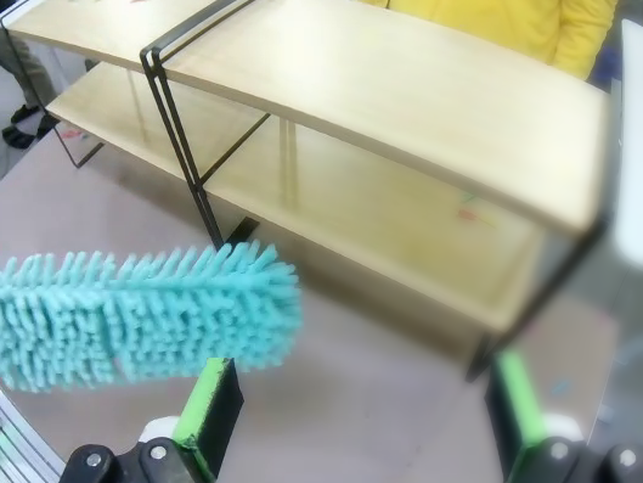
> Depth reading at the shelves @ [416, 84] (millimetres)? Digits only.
351
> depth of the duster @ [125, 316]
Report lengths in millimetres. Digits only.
289
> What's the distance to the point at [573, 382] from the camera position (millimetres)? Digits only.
534
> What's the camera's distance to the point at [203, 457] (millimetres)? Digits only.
99
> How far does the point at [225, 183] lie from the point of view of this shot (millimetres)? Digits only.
534
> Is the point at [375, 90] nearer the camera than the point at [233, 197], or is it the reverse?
point at [375, 90]
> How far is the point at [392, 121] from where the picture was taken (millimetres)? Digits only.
325
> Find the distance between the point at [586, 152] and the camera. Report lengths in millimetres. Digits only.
308
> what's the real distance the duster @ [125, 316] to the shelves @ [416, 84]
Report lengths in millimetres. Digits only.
294
